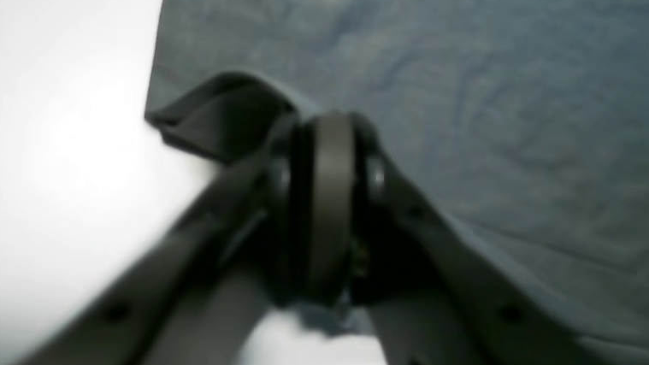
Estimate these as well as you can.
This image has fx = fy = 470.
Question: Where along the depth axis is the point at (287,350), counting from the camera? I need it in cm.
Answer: 18.5 cm

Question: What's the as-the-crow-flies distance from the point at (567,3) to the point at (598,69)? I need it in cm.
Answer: 4.8 cm

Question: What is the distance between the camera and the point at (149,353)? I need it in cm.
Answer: 5.8 cm

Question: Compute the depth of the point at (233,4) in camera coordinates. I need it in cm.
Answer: 17.8 cm

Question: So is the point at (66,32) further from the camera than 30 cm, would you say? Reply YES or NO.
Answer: NO

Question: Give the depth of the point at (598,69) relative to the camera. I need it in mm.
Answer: 305 mm

